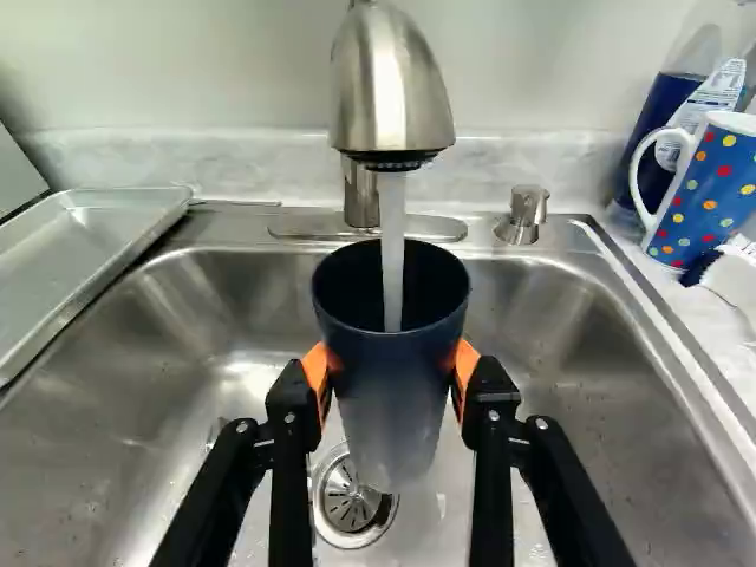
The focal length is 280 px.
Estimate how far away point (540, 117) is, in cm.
36.8
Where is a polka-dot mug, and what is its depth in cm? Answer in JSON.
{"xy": [708, 190], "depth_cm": 25.7}
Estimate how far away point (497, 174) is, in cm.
39.2
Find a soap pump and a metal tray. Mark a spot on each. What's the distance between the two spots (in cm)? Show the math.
Soap pump: pixel (521, 216), depth: about 33.5 cm
Metal tray: pixel (88, 254), depth: about 35.0 cm
Difference across the image: about 54.0 cm
Depth difference = 35.0 - 33.5 = 1.5 cm
Straight-line distance = sqrt(difference across the image^2 + depth difference^2) = sqrt(54.0^2 + 1.5^2) = 54.0 cm
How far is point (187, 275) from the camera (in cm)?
36.2
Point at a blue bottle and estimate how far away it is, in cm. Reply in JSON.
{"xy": [663, 113], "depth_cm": 28.0}
